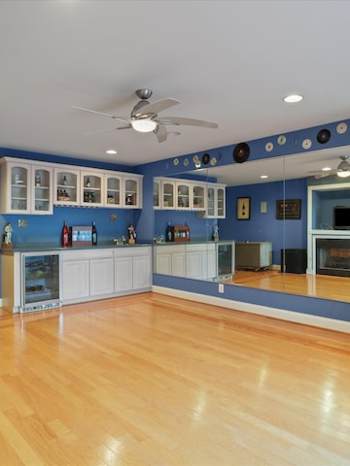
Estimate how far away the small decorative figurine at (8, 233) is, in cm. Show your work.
Endpoints: (8, 222), (7, 247)
Actual span ≈ 38.0 cm
Apparent span = sqrt((8 - 7)^2 + (247 - 222)^2) = 25 px
Focal length ≈ 360 px
Distance = focal length * actual span / apparent span = 360 * 38.0 / 25 = 547.2 cm
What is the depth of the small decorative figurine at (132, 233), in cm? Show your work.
Endpoints: (131, 224), (132, 244)
Actual span ≈ 37.5 cm
Apparent span = sqrt((132 - 131)^2 + (244 - 224)^2) = 20 px
Distance = focal length * actual span / apparent span = 360 * 37.5 / 20 = 675.0 cm
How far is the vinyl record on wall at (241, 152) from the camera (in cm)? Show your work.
Endpoints: (241, 142), (241, 163)
Actual span ≈ 29.0 cm
Apparent span = 163 - 142 = 21 px
Distance = focal length * actual span / apparent span = 360 * 29.0 / 21 = 497.1 cm
